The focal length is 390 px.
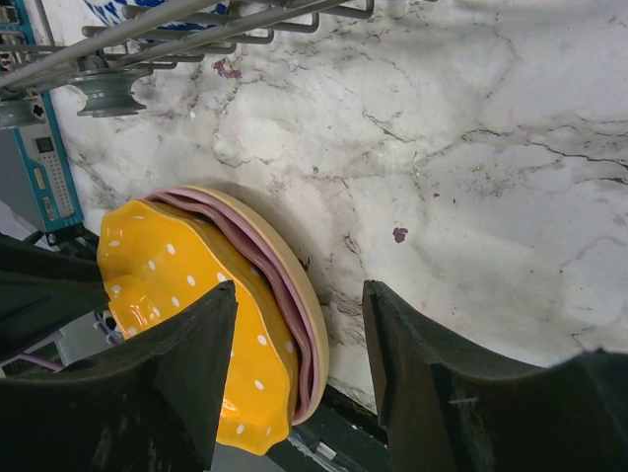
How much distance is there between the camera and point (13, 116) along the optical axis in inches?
9.44

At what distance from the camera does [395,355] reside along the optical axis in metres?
0.10

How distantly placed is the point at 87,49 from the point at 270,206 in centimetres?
13.7

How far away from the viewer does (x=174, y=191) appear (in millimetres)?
251

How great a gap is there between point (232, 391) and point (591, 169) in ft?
0.86

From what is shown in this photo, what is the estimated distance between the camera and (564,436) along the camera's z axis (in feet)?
0.12

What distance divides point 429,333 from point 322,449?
28.5 cm

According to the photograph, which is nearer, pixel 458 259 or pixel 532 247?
pixel 532 247

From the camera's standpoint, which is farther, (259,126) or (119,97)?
(259,126)

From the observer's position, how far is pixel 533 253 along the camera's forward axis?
164 millimetres

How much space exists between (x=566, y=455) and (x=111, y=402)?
6.2cm

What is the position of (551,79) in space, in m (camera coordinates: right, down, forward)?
(0.087, -0.057, 0.139)

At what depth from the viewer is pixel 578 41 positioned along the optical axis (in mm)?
131

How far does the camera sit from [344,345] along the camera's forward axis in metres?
0.26

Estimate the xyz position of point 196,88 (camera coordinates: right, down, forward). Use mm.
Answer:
(-79, -100, 261)

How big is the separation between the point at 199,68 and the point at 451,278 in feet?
0.67

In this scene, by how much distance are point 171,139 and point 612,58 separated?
274 millimetres

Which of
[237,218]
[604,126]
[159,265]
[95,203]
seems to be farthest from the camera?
[95,203]

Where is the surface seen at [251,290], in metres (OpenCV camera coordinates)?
(-0.033, 0.029, 0.204)

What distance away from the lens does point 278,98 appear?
221mm

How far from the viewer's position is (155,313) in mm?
309

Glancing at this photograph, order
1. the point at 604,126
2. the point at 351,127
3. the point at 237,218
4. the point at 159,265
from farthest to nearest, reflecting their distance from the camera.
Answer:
the point at 159,265 → the point at 237,218 → the point at 351,127 → the point at 604,126

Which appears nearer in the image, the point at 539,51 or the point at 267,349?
the point at 539,51
